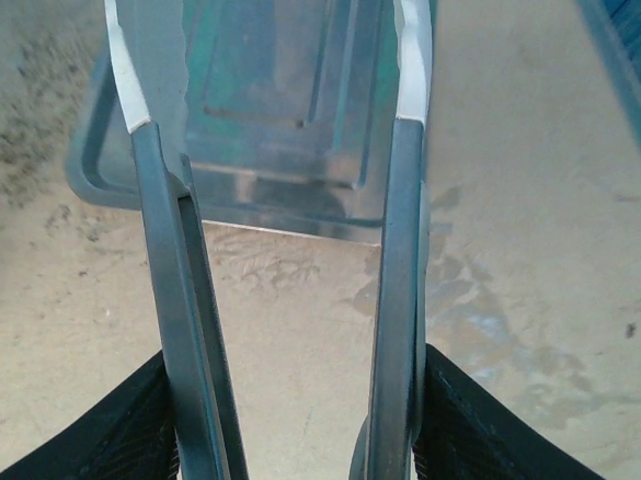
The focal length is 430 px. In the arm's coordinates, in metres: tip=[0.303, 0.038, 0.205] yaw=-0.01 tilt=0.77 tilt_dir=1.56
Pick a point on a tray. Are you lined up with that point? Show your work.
Tray: at (270, 92)
Spot straight below the gripper: (299, 355)
Gap right in the picture ≈ -0.021 m
Gap up in the picture ≈ 0.197 m
Picture right, in the arm's axes = (cos(yaw), sin(yaw)) = (cos(-0.01), sin(-0.01)) = (1.000, -0.010)
Picture up, in the arm's axes = (-sin(yaw), cos(yaw)) = (0.010, 1.000)
Move = gap right × picture right + gap up × picture up = -0.021 × (1.000, -0.010) + 0.197 × (0.010, 1.000) = (-0.019, 0.197) m
New position = tip + move = (0.303, 0.038) + (-0.019, 0.197) = (0.284, 0.235) m
Length of the move = √((-0.019)² + 0.197²) = 0.198 m
Lined up (within 0.02 m)? 0.198 ≥ 0.02, so no
